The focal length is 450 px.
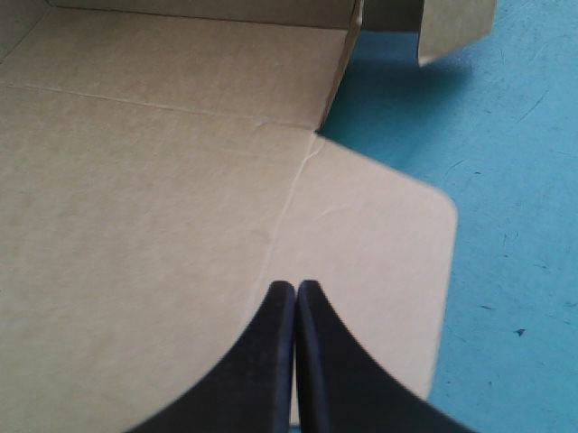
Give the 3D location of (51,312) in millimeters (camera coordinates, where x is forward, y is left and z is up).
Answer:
(251, 132, -65)

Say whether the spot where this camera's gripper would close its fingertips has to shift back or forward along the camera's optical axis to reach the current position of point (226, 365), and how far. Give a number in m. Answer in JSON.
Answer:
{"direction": "back", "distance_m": 0.044}

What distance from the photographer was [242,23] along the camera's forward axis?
0.385 m

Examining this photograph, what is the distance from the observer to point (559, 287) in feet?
0.806

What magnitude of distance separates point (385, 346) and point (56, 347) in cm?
17.4

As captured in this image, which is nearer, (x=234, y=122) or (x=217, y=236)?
(x=217, y=236)

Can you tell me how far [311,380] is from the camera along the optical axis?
0.075 metres

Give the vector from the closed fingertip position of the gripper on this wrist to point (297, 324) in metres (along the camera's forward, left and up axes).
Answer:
(-0.025, -0.001, 0.004)

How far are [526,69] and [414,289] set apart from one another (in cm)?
20.2

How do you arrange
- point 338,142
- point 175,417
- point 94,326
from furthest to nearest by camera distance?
point 338,142 > point 94,326 > point 175,417

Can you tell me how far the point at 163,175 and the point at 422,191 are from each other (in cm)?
17.0

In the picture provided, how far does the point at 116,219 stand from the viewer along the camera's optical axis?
0.283 metres

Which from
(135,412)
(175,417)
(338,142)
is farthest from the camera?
(338,142)

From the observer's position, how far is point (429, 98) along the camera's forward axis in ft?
1.073

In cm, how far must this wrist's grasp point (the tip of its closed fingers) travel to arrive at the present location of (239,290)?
13.5

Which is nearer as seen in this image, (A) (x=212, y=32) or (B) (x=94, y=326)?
(B) (x=94, y=326)

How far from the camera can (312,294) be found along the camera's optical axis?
10.8 centimetres

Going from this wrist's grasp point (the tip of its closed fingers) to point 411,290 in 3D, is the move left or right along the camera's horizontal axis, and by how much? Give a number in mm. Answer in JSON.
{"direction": "right", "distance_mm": 67}

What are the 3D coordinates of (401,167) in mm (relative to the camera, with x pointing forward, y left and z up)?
(294, -75, 19)

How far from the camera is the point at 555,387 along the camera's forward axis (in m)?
0.218

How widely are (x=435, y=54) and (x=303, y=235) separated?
15.5 cm

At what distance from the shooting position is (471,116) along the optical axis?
315mm

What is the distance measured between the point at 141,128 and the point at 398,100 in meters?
0.189

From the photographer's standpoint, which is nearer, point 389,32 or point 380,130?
point 380,130

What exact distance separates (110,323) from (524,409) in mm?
214

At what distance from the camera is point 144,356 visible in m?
0.236

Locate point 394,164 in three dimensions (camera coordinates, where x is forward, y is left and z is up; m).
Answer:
(0.296, -0.070, 0.021)
